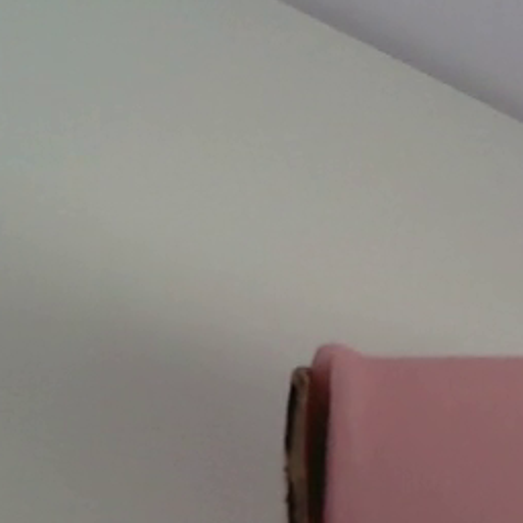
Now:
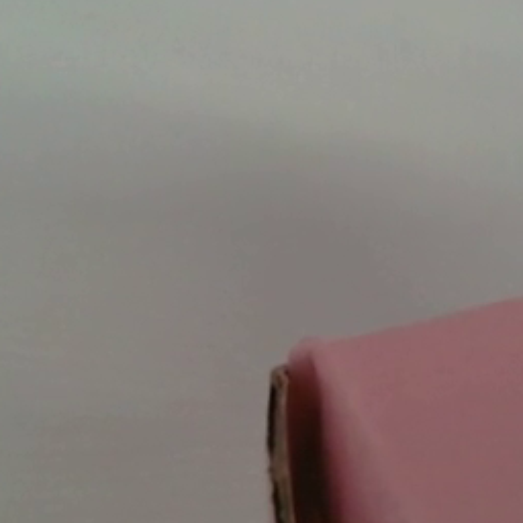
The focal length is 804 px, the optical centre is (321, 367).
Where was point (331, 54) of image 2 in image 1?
[495, 309]
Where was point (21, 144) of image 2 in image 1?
[270, 343]
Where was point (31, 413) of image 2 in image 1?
out of view
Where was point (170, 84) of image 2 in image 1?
[377, 315]
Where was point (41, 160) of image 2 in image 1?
[283, 358]
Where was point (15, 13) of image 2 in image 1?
[271, 247]
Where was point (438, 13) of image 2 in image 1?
out of view
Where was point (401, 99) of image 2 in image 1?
out of view
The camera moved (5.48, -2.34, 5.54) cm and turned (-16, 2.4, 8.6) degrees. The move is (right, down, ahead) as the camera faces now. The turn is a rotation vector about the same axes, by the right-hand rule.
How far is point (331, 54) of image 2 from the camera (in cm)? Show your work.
In image 1: (495, 309)
Lens distortion: small
Corrected for the turn = (495, 309) rotated by (16, -2.4, -8.6) degrees = (442, 49)
Disparity in x = 442 - 331 = 111 px
Pixels from centre = 442 - 321 = 121 px
Depth = (focal length * move right - pixels from centre * move ahead) / disparity = (804 * 5.48 - 121 * 5.54) / 111 = (4405.92 - 670.34) / 111 = 3735.58 / 111 = 33.7 cm
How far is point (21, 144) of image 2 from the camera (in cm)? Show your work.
In image 1: (270, 343)
Lens distortion: small
Corrected for the turn = (270, 343) rotated by (16, -2.4, -8.6) degrees = (212, 122)
Disparity in x = 212 - 21 = 191 px
Pixels from centre = 212 - 321 = -109 px
Depth = (focal length * move right - pixels from centre * move ahead) / disparity = (804 * 5.48 - (-109) * 5.54) / 191 = (4405.92 - (-603.86)) / 191 = 5009.78 / 191 = 26.2 cm
